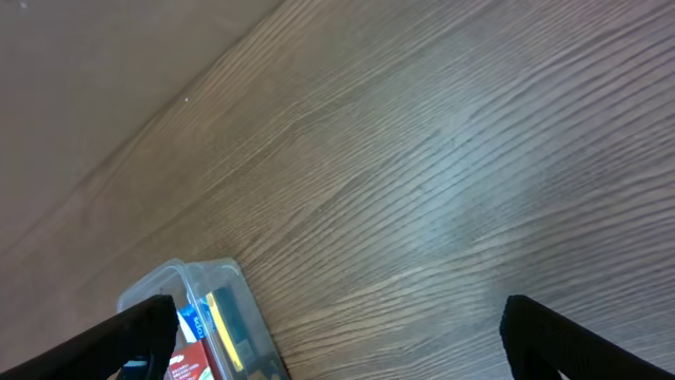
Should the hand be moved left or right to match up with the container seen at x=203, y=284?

Left

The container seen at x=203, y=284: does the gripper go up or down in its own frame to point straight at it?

Down

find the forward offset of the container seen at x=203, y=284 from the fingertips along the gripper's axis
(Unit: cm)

25 cm

